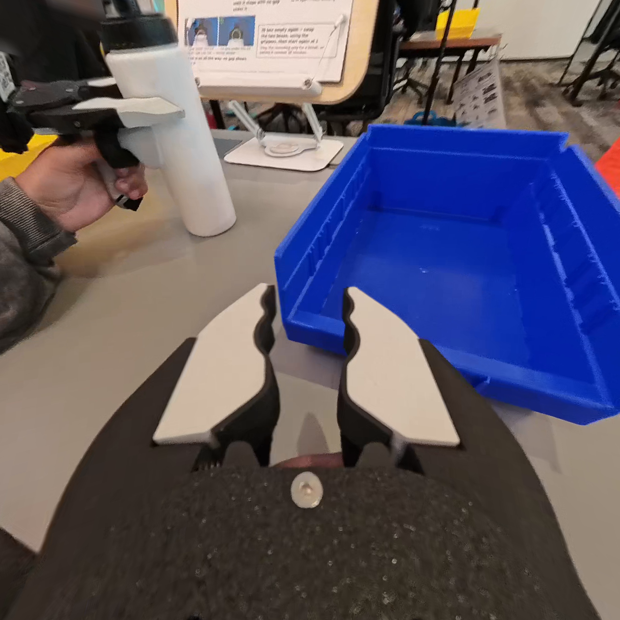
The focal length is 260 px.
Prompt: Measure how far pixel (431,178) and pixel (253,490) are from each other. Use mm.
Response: 398

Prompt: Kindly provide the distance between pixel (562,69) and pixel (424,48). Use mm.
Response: 4458

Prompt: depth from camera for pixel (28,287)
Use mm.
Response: 267

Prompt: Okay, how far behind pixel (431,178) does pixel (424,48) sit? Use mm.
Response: 1229

